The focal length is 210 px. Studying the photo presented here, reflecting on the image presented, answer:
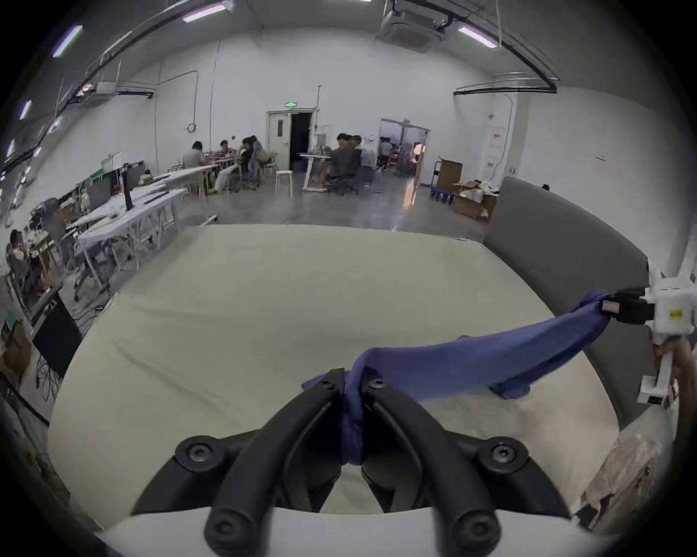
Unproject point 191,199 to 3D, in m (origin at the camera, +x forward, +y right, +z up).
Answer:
(3.402, -3.379, 1.723)

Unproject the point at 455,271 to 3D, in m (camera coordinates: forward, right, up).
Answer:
(0.875, 0.491, 0.036)

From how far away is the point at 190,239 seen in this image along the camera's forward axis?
2.918 ft

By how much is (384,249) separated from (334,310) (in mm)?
483

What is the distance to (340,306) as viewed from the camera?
619 mm

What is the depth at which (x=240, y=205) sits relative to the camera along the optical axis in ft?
9.670

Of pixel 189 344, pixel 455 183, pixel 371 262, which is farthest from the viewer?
pixel 455 183

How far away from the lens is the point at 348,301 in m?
0.642

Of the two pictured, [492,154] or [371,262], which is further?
[492,154]

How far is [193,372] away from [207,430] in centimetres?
15.0

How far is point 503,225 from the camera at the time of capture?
103.2 centimetres

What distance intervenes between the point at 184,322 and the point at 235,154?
438.3cm

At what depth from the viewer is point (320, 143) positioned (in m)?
5.408

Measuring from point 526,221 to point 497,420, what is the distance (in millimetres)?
1054

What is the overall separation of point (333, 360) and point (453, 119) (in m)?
8.212

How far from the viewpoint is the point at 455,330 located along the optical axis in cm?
57.7

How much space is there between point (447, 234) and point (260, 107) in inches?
250.01

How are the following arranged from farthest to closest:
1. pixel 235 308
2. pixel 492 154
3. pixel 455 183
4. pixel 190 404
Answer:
pixel 492 154
pixel 455 183
pixel 235 308
pixel 190 404

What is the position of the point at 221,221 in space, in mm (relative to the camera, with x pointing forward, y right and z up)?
(2359, -1702, 768)

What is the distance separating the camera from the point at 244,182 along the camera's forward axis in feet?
12.352

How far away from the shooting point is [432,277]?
0.814 metres

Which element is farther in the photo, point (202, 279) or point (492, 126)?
point (492, 126)

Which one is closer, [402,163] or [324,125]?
[324,125]
